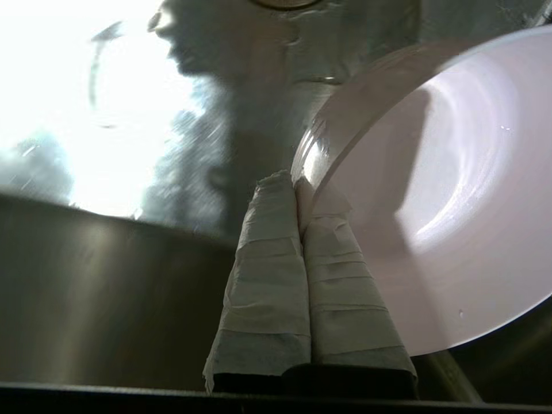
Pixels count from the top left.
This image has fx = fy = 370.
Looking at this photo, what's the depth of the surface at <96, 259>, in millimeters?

313mm.

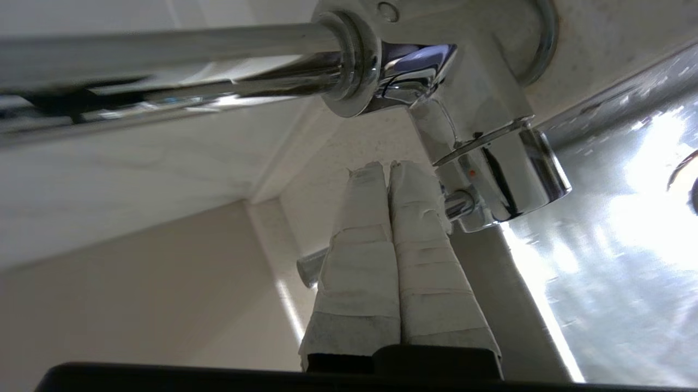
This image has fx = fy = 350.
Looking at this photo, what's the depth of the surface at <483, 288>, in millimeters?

444mm.

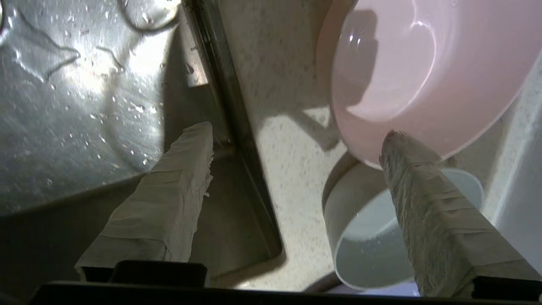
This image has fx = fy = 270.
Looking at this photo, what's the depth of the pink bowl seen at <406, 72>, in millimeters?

182mm.

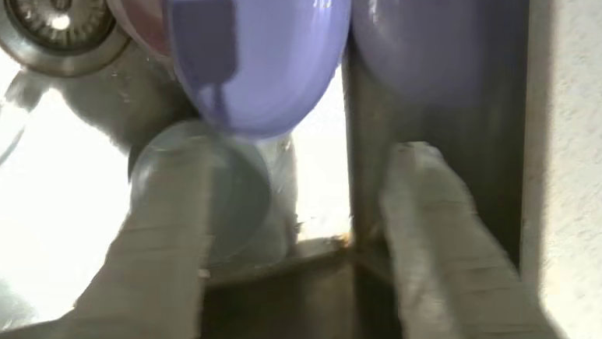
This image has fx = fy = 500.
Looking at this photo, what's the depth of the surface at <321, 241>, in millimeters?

495mm.

